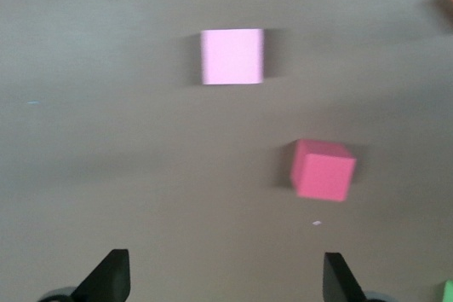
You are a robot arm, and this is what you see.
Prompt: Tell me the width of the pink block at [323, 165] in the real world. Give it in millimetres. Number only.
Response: 80

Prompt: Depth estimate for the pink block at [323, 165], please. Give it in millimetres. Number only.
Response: 413

